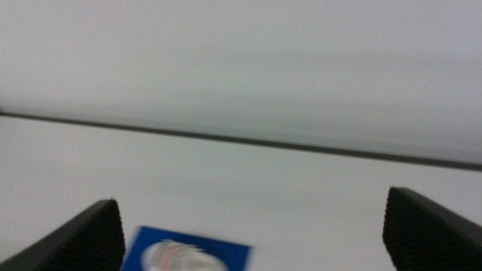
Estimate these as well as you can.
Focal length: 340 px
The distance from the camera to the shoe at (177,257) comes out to 51.0 centimeters.
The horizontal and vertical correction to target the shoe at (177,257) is 10.0 centimeters to the left and 27.2 centimeters down.
